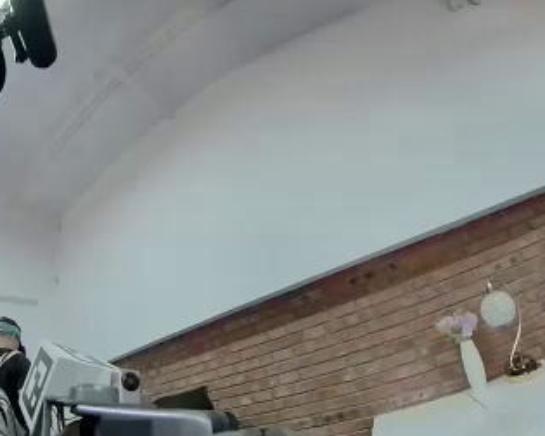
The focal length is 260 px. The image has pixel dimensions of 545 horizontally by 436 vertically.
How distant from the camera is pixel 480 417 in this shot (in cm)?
55.4

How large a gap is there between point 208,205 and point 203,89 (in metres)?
1.133

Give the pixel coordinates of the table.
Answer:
(519, 409)

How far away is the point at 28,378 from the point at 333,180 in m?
1.310

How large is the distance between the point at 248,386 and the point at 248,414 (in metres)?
0.157

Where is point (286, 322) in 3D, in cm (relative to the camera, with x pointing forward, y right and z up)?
(125.9, 7.5, -53.0)

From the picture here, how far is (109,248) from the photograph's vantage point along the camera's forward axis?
76.25 inches

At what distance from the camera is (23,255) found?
2.091m

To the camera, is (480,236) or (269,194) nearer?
(480,236)

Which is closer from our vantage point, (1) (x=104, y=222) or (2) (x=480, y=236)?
(2) (x=480, y=236)

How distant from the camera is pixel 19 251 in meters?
2.075

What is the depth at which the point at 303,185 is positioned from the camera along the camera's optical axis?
1367 mm

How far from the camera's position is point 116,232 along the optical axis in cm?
195.9

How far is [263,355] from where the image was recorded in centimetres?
123.1

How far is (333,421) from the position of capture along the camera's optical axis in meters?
0.953

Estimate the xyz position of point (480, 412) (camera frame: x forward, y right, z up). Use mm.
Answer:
(585, 731, -594)

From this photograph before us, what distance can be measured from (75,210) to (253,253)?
2390 millimetres

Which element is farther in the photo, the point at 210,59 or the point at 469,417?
the point at 210,59
